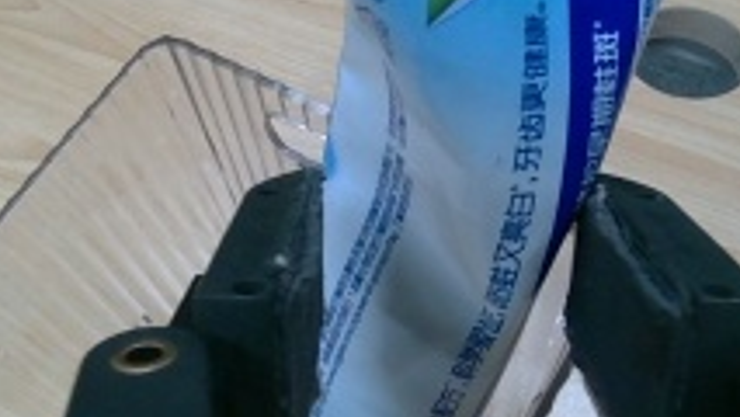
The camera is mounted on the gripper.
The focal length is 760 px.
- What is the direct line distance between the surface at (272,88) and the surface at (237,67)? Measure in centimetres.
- Around 1.0 cm
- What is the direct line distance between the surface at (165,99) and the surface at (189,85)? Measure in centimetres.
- Around 0.6 cm
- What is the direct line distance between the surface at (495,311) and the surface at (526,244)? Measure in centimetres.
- Around 1.0 cm
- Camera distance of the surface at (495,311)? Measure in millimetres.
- Around 92 mm
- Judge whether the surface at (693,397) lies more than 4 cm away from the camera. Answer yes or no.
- Yes
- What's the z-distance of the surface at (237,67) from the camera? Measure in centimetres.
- Around 15.8 cm
